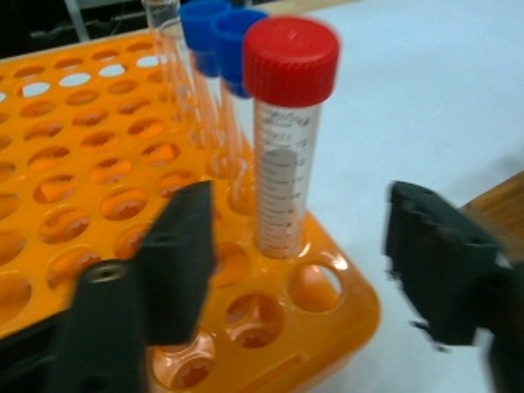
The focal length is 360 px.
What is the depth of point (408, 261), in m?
0.087
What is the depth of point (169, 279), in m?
0.070
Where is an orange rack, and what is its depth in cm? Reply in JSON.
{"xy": [74, 156], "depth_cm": 16.1}
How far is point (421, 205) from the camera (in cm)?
8.7
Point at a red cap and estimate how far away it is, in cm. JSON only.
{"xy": [290, 45], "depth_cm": 7.1}
